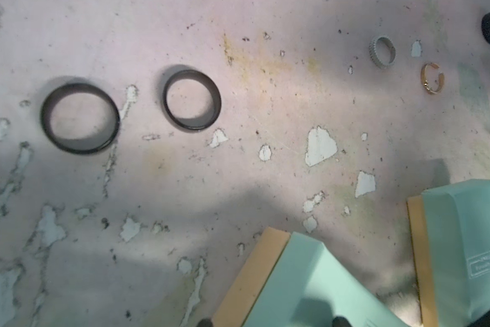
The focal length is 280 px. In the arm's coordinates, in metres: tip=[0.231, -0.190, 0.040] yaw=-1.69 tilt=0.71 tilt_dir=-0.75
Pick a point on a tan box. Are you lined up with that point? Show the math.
Tan box: pixel (230, 316)
Spot straight below the gripper: (272, 322)
Error right in the picture ≈ -0.010 m
Error up in the picture ≈ -0.002 m
Picture right, in the arm's axes = (cos(yaw), sin(yaw)) = (cos(-1.69), sin(-1.69)) = (-0.119, -0.993)
Picture up, in the arm's axes = (-sin(yaw), cos(yaw)) = (0.993, -0.119)
Move = error right × picture right + error up × picture up = -0.010 × (-0.119, -0.993) + (-0.002) × (0.993, -0.119) = (-0.001, 0.010) m
New position = tip + move = (0.231, -0.190) + (-0.001, 0.010) = (0.230, -0.180) m
Length of the move = √((-0.001)² + 0.010²) = 0.010 m
Lined up (within 0.02 m)? 0.010 < 0.02, so yes
